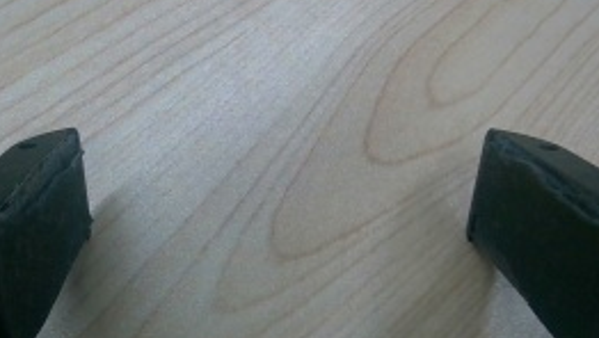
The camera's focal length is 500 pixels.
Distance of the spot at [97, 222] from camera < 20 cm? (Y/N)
Y
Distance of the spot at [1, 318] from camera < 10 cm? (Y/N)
Y
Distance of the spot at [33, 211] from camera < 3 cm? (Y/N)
N
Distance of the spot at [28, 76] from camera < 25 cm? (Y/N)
Y
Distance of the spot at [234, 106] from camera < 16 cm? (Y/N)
Y
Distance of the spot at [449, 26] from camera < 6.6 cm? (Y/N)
N
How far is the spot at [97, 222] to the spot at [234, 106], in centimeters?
4.0 cm
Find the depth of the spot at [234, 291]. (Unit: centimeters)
9.7 cm
